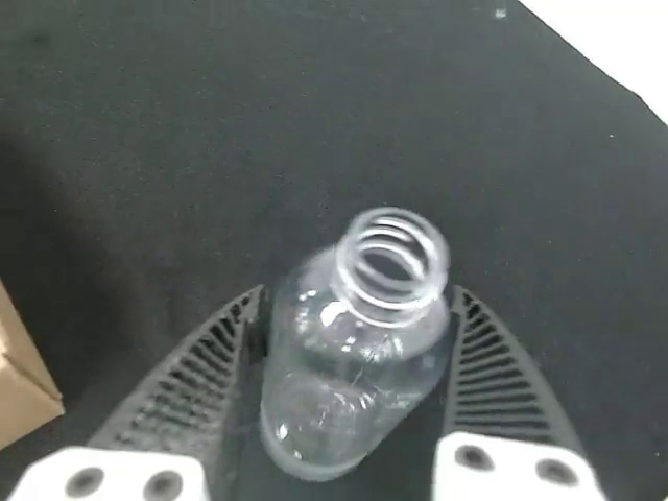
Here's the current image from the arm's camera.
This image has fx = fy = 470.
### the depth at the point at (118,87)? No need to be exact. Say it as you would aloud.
Twenty-four centimetres.

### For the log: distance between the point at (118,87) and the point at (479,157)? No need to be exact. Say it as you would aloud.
Nineteen centimetres.

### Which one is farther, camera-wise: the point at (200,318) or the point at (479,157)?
The point at (479,157).

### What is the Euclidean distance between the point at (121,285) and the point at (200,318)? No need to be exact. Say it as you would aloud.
Three centimetres.

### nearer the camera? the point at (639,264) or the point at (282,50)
The point at (639,264).

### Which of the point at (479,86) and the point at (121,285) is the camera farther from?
The point at (479,86).

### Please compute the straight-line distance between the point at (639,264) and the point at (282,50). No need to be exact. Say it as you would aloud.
Twenty-one centimetres.

